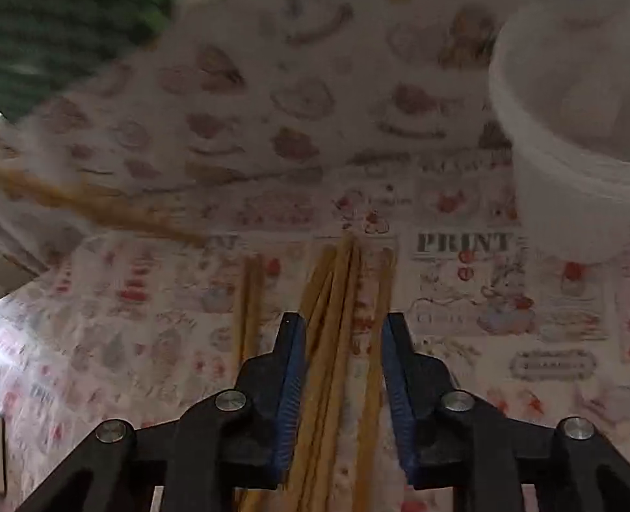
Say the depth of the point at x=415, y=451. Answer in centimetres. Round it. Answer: ~7 centimetres
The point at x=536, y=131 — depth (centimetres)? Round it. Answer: ~11 centimetres
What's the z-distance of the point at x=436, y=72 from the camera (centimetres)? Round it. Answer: ~18 centimetres
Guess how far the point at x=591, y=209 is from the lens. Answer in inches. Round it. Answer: ~5 inches
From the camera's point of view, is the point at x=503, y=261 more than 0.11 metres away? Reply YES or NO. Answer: YES
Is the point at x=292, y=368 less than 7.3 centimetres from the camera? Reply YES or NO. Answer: NO
